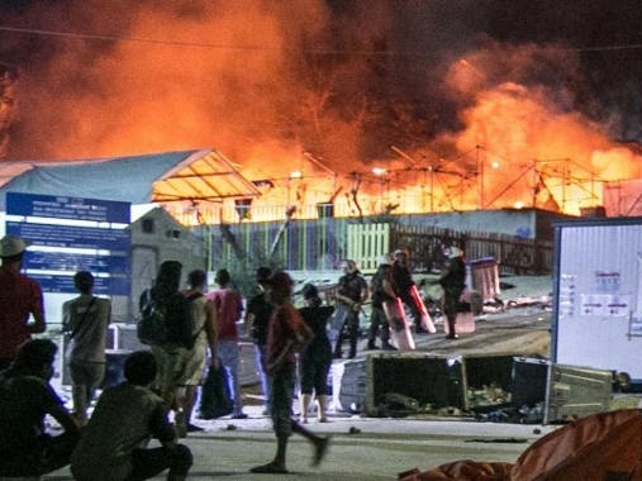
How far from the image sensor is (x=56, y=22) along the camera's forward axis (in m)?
56.4

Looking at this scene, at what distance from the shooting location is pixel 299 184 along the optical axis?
41.9m

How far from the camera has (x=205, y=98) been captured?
2155 inches

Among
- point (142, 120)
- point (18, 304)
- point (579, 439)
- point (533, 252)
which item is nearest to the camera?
point (579, 439)

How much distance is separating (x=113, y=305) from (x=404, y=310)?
464cm

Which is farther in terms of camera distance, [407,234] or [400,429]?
[407,234]

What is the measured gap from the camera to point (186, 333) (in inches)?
434

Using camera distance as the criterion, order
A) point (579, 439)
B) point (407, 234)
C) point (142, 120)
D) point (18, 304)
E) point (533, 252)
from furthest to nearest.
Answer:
point (142, 120) → point (533, 252) → point (407, 234) → point (18, 304) → point (579, 439)

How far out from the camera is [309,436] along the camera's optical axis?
971cm

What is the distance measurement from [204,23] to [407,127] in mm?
10599

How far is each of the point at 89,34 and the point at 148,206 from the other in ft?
118

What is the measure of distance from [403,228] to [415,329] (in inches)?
245

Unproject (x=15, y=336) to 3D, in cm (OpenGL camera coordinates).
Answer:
(-216, -68, -880)

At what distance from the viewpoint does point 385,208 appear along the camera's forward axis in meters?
35.0

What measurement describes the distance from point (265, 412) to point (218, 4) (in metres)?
41.7

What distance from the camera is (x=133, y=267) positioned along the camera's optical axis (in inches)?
768

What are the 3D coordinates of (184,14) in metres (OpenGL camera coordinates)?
(-6.06, 10.02, -54.95)

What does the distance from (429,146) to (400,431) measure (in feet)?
148

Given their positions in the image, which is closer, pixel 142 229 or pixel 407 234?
pixel 142 229

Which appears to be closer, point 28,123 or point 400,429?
point 400,429

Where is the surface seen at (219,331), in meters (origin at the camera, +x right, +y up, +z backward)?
(-1.11, -1.00, -13.63)

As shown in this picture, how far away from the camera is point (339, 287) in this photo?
61.7ft

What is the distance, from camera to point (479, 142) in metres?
55.1
